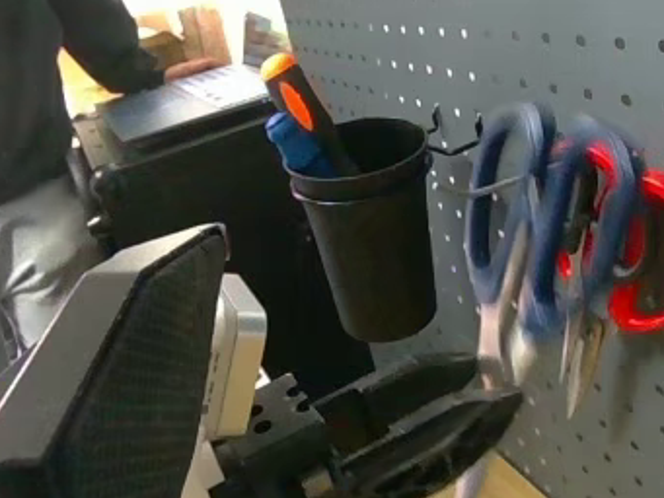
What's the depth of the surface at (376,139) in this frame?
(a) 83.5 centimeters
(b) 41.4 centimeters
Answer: b
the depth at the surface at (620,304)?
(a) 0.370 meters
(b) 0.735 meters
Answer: a
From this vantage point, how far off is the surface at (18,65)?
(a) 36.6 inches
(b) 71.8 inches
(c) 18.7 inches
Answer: a
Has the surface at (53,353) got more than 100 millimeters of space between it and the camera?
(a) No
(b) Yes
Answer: a
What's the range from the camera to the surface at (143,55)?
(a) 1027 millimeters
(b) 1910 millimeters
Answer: a
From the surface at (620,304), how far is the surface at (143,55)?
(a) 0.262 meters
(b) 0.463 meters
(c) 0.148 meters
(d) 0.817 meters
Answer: d
